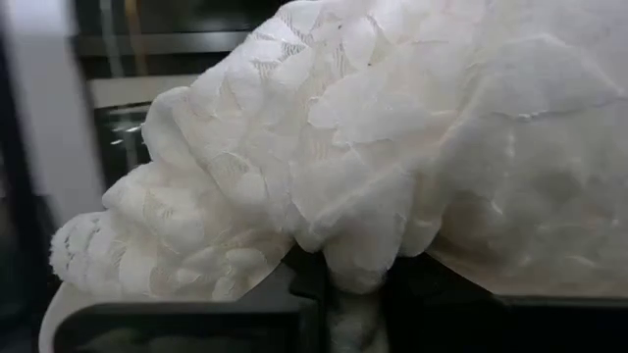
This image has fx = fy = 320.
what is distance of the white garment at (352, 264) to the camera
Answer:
2.9 inches
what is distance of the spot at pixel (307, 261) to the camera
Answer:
2.9 inches
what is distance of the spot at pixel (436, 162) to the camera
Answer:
3.1 inches
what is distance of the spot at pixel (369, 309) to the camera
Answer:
3.1 inches
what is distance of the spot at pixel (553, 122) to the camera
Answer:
3.0 inches
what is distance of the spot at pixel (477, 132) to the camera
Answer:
3.0 inches
